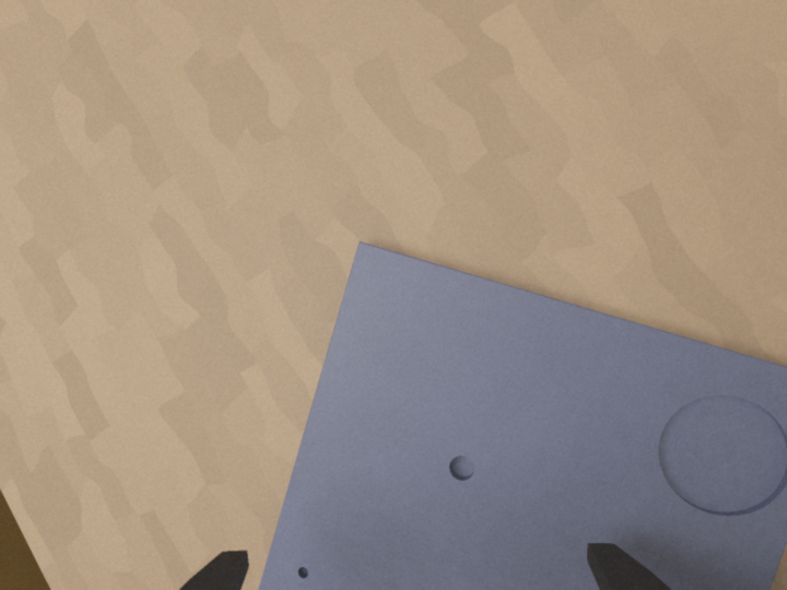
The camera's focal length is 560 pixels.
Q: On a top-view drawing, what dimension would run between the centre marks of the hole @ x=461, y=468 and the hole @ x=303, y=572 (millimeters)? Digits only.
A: 76
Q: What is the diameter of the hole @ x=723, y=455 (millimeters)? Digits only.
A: 39
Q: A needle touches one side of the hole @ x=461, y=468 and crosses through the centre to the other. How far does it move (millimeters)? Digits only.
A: 9
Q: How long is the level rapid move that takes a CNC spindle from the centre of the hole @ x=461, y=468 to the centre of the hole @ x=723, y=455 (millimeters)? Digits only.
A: 85
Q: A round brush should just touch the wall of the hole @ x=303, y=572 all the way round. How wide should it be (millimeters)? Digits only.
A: 4
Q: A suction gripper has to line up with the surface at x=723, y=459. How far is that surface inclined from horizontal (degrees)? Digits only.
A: 0
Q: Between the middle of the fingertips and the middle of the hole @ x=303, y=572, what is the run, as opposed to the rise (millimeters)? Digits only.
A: 57
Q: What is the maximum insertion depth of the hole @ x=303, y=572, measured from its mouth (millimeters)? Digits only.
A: 4
